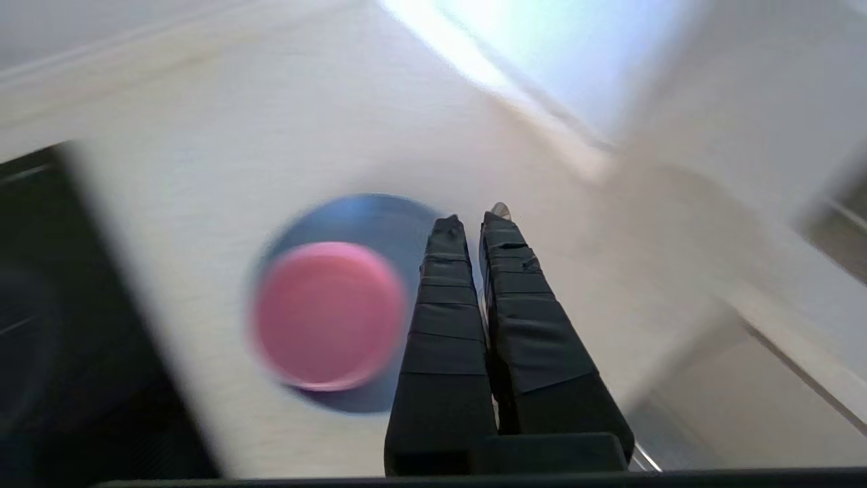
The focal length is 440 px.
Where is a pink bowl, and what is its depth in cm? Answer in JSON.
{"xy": [329, 309], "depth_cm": 36.6}
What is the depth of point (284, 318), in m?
0.35
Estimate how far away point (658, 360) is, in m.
0.38
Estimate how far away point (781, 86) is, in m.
0.59
